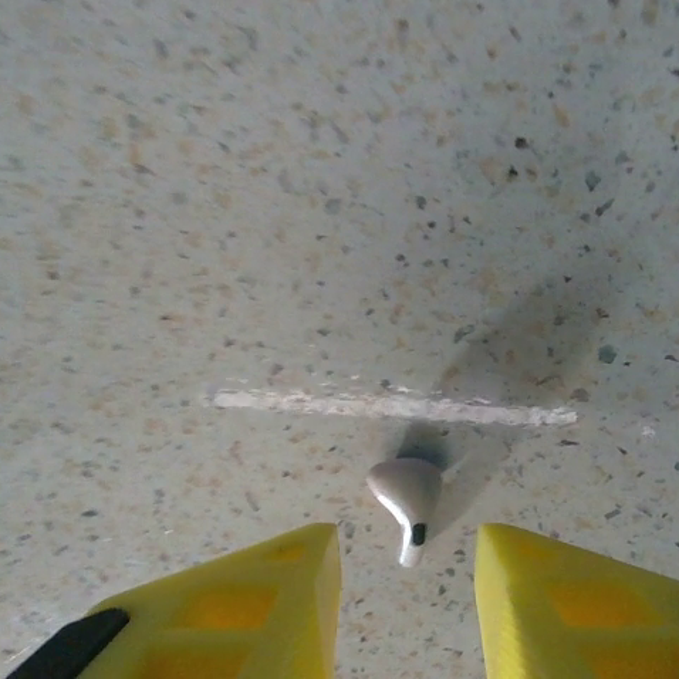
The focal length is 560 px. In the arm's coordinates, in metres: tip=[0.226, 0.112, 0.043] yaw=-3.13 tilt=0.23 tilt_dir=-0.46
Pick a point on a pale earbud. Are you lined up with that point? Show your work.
Pale earbud: at (402, 499)
Where the gripper would land: (435, 452)
Offset right in the image ≈ -0.005 m
Offset up in the image ≈ -0.009 m
Image right, in the arm's axes = (cos(yaw), sin(yaw)) = (cos(-3.13), sin(-3.13)) = (-1.000, -0.012)
Image up, in the arm's axes = (-sin(yaw), cos(yaw)) = (0.012, -1.000)
Move = offset right * image right + offset up * image up = -0.005 * (-1.000, -0.012) + (-0.009) * (0.012, -1.000) = (0.005, 0.009) m
Target = tip + move = (0.226, 0.112) + (0.005, 0.009) = (0.231, 0.121) m
Length of the move = sqrt(0.005^2 + 0.009^2) = 0.010 m
Lined up (within 0.02 m)? 0.010 < 0.02, so yes
